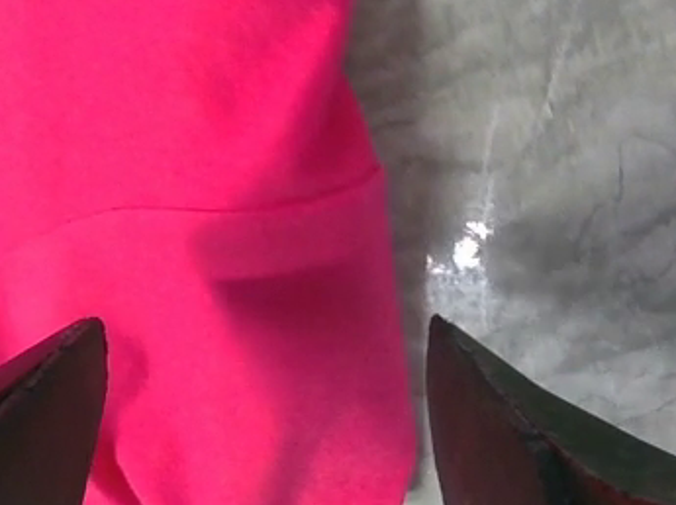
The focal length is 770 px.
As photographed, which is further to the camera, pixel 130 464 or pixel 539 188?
pixel 130 464

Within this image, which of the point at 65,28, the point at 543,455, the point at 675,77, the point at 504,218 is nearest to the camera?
the point at 543,455

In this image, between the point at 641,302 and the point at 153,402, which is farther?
the point at 153,402

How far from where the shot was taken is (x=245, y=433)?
0.177 metres

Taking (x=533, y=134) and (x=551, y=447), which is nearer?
(x=551, y=447)

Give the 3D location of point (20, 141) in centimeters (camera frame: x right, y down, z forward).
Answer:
(-8.5, -3.0, 20.1)

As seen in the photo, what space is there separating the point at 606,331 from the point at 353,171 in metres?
0.061

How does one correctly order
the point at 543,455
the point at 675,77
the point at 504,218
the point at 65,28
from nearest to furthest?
the point at 543,455
the point at 675,77
the point at 504,218
the point at 65,28

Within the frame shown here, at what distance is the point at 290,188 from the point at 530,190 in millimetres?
49

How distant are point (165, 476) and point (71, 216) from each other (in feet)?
0.235

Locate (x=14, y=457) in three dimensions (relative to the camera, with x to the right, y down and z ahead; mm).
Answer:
(-43, 27, 99)

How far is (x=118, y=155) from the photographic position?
184 millimetres

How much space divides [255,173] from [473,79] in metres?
0.048

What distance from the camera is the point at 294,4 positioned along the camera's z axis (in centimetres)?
14.9

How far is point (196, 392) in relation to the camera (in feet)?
0.595

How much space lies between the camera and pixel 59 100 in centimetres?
19.0

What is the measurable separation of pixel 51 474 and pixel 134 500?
101 mm

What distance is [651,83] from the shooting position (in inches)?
5.54

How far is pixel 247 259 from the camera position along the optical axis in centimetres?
16.8

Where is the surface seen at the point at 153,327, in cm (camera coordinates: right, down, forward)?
(-4.5, 1.8, 18.7)

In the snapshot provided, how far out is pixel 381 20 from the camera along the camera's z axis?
0.157m

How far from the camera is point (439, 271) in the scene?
0.171 metres

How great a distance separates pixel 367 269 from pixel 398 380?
2.8 centimetres
